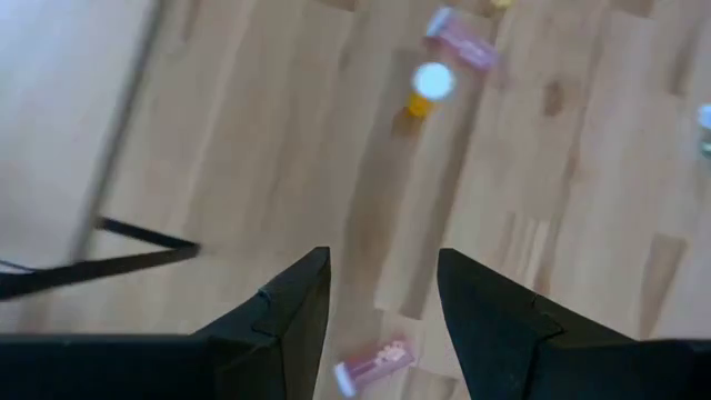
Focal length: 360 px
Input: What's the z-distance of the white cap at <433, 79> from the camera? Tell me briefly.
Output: About 264 mm.
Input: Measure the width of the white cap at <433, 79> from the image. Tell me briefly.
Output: About 29 mm, judging by the image.
